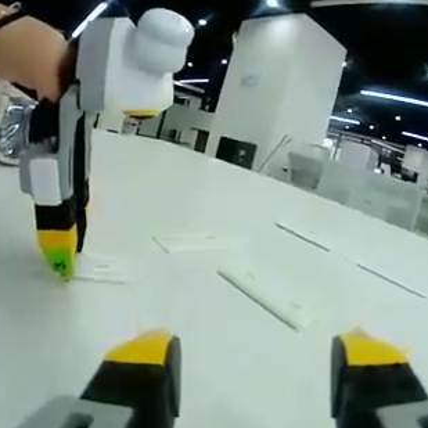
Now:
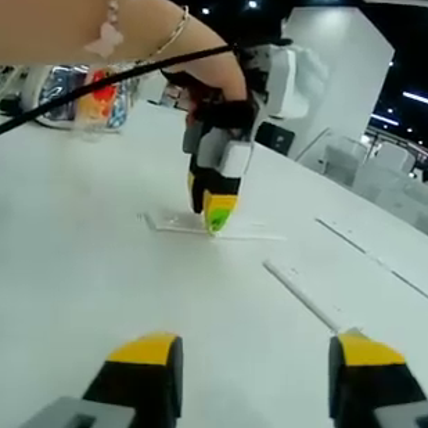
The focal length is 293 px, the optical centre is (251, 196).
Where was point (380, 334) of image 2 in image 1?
[344, 326]
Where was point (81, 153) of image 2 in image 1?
hidden
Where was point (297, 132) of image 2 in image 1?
[258, 144]
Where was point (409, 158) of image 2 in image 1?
[372, 154]
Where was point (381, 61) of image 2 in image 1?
[334, 63]
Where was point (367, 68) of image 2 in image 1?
[321, 72]
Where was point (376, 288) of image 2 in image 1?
[339, 283]
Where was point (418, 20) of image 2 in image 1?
[366, 17]
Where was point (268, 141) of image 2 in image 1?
[230, 157]
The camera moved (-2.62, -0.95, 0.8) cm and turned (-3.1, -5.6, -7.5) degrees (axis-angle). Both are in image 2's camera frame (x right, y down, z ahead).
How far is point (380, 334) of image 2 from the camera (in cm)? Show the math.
Match in image 1: (344, 326)
Lens distortion: too large to triangulate
Depth by eye ≈ 23.3 cm
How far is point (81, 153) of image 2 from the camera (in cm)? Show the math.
Match in image 1: hidden, so can't triangulate
Depth by eye ≈ 37.8 cm
